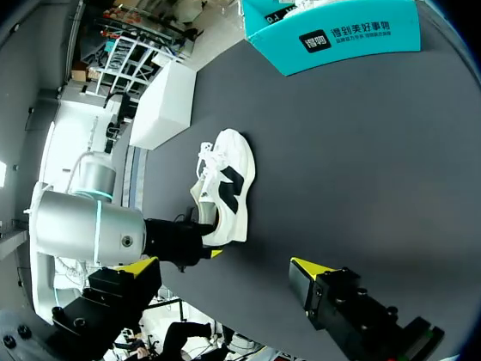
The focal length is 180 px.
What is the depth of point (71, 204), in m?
0.186
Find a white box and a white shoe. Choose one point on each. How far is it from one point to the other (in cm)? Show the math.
White box: at (164, 110), depth ≈ 57.3 cm
White shoe: at (227, 176), depth ≈ 40.0 cm
Gap across the image ≈ 34.5 cm
Depth gap = 57.3 − 40.0 = 17.3 cm
Total distance = √(gap across the image² + depth gap²) = √(34.5² + 17.3²) = 38.6 cm
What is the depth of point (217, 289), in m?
0.483
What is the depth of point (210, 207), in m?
0.429
